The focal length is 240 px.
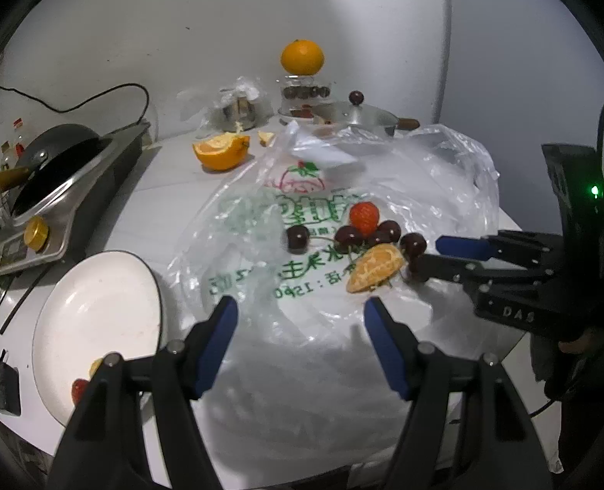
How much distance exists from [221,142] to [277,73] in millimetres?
331

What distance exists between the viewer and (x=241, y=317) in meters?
0.182

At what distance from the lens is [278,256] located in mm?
230

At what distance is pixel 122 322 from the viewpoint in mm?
161

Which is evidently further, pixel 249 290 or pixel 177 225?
pixel 177 225

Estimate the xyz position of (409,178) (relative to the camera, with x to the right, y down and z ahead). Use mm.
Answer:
(121, -74, 240)

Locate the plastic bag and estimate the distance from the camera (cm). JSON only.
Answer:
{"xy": [300, 339], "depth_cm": 17.1}

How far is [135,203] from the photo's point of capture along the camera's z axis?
0.303 meters

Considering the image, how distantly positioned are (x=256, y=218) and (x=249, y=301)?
91 mm

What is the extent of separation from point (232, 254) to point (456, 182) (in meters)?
0.260

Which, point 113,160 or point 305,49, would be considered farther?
point 305,49

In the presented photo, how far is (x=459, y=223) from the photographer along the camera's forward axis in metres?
0.229

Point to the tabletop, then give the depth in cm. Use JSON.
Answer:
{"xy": [153, 208], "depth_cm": 29.3}

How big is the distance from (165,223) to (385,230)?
26.5 centimetres

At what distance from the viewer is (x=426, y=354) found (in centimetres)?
6.9

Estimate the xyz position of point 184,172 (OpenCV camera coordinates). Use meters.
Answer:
(-0.206, -0.127, 0.365)

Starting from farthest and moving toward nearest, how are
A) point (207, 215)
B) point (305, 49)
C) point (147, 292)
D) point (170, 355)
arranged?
1. point (305, 49)
2. point (207, 215)
3. point (147, 292)
4. point (170, 355)

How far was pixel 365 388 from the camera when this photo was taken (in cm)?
14.1

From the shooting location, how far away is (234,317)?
4.36 inches
